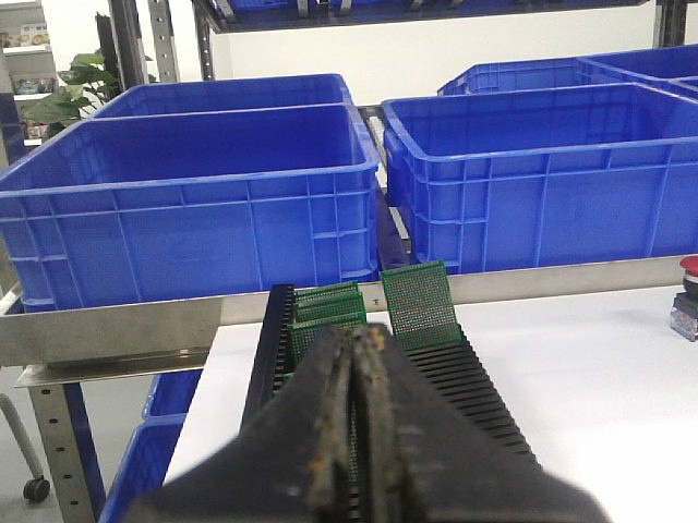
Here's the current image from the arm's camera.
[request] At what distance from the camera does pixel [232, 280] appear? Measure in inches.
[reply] 24.7 in.
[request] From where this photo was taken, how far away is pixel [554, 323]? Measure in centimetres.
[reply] 56.4 cm.
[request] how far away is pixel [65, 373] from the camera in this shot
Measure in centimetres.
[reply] 65.4 cm.
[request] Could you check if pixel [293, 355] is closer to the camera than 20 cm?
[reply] No.
